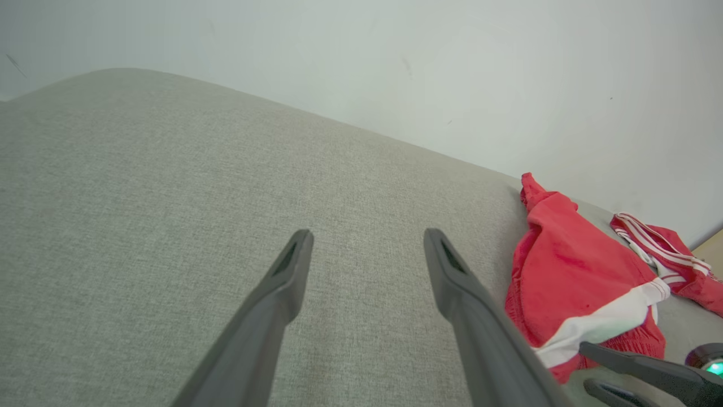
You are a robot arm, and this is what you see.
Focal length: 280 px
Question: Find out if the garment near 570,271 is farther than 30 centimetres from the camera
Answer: Nope

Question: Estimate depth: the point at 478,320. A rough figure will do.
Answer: 7 centimetres

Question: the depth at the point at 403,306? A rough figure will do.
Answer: 19 centimetres

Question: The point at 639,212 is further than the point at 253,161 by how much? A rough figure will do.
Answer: 56 centimetres

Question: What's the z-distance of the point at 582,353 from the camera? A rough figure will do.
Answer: 17 centimetres

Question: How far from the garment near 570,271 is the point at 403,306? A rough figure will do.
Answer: 14 centimetres

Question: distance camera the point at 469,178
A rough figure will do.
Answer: 37 centimetres

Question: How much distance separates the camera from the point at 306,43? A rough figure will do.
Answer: 56 centimetres

